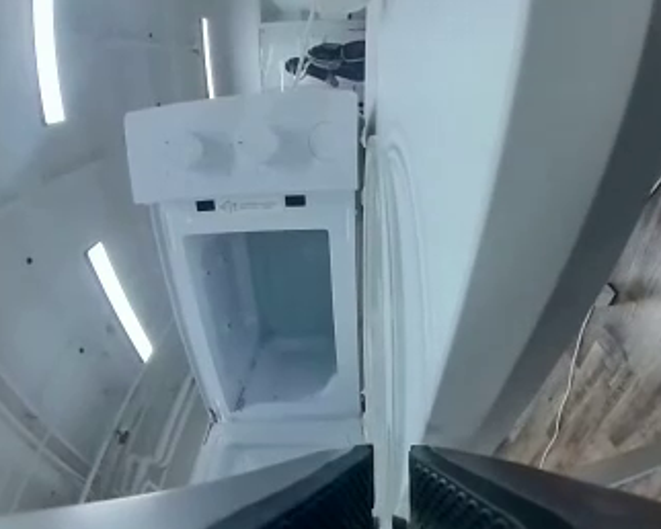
Input: In this picture, how far from the camera is the surface at (118, 458), in m? Reply in plain English.
Output: 2.62 metres, roughly.
Input: how far is it the emptied microwave at (247, 269) to the surface at (118, 458)
In m, please. Reply in plain English.
Output: Roughly 3.49 metres.
Input: Could you estimate how far the surface at (249, 66) is from the camera, in m? Reply in plain English.
Output: 4.25 metres, roughly.
Input: Which has the larger distance to the camera, the emptied microwave at (247, 269) or the surface at (218, 37)? Reply in plain English.
Output: The surface at (218, 37) is farther.
Input: How far away from the viewer does the surface at (358, 152) sit, in m? Reply in plain English.
Output: That's 0.29 metres.
Input: Guess how far the surface at (140, 210) is from the lens. In m, please. Reply in plain English.
Output: Depth: 3.75 metres.
Input: Please report the distance between the lens and the surface at (440, 456). In m, please. Reply in plain English.
Output: Looks like 0.08 metres.
Input: Where along the depth axis is the surface at (120, 160), counting from the camera, in m? Reply in plain English.
Output: I'd estimate 3.34 metres.
